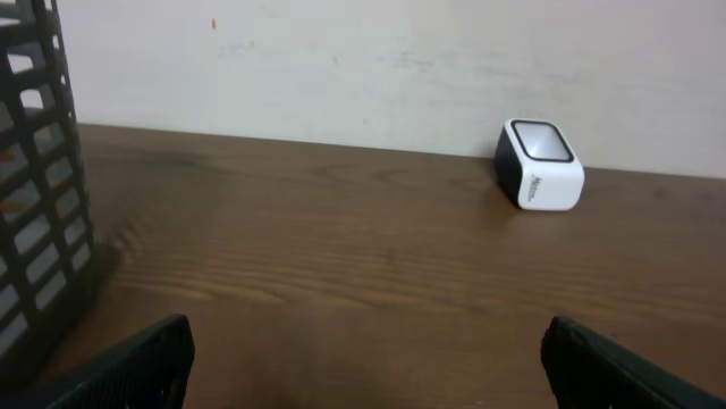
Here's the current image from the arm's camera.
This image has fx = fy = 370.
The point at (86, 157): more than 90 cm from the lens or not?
No.
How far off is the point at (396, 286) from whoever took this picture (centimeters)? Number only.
34.4
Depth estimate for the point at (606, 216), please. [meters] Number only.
0.494
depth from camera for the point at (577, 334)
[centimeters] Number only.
7.9
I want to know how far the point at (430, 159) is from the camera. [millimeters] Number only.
595
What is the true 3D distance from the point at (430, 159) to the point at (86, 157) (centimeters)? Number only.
49.5
